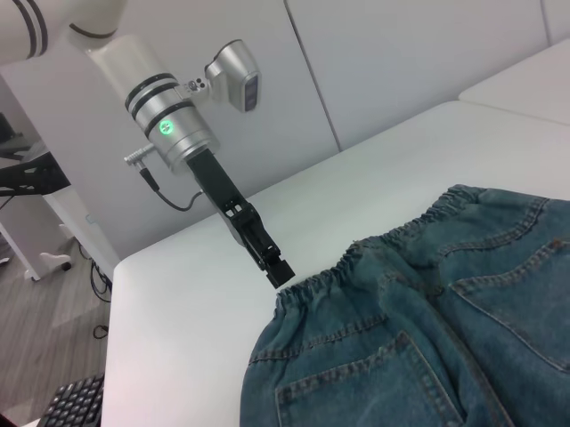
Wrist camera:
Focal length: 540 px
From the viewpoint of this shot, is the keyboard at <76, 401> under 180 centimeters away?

Yep.

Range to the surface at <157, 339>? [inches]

Roughly 23.1 inches.

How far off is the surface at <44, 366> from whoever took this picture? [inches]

Roughly 92.7 inches.

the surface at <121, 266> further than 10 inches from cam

Yep.

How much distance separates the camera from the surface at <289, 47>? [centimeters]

Roughly 79.9 centimeters.

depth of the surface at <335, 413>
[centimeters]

Roughly 38.4 centimeters.

